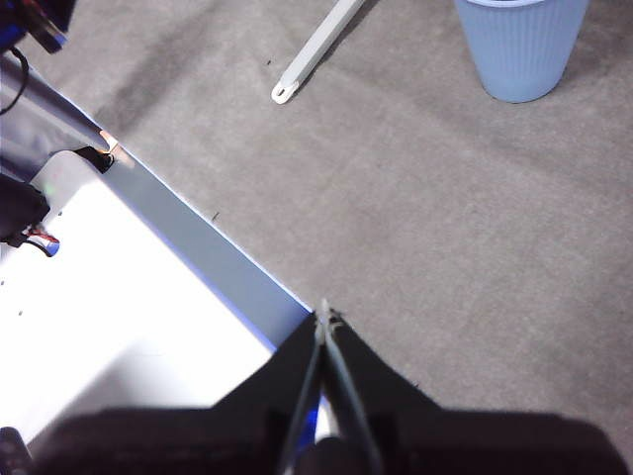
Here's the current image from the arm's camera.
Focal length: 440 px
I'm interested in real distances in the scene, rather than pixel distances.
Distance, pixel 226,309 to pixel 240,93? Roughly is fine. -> ~207 mm
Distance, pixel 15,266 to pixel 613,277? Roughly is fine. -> ~524 mm
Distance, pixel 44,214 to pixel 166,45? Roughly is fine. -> ~221 mm
